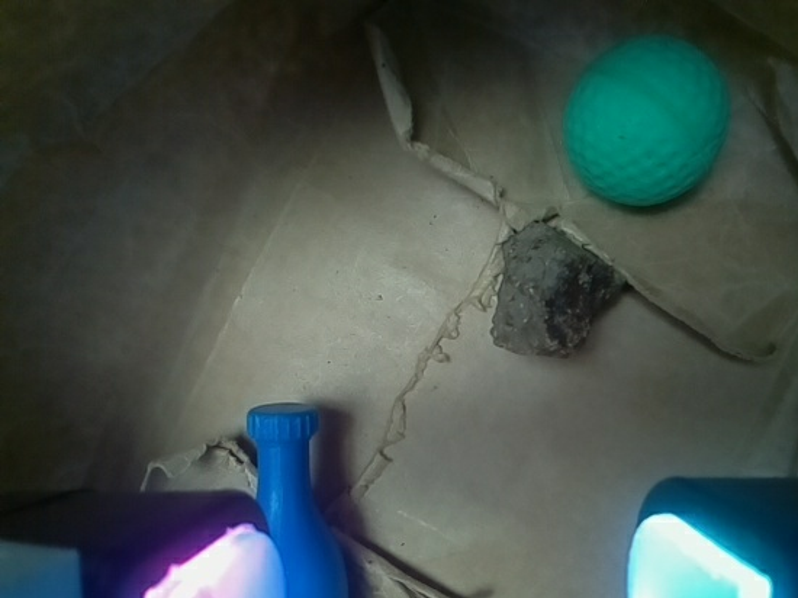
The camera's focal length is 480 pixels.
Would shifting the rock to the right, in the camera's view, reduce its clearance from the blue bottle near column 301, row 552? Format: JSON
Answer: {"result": "no"}
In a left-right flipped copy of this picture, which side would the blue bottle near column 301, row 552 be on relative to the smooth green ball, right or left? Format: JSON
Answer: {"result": "right"}
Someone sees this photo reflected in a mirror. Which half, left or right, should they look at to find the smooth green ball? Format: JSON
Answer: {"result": "left"}
